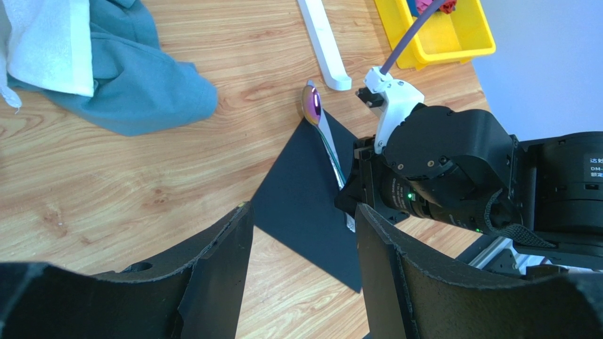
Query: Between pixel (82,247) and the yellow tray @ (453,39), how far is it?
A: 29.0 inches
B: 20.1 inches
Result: A: 29.0 inches
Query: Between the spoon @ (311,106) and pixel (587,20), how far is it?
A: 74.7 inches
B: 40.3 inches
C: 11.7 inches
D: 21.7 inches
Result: D: 21.7 inches
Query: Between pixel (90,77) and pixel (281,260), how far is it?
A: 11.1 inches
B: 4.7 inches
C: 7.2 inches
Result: A: 11.1 inches
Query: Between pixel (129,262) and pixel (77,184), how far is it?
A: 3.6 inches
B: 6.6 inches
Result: A: 3.6 inches
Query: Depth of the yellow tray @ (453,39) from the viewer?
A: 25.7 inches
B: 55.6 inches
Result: A: 25.7 inches
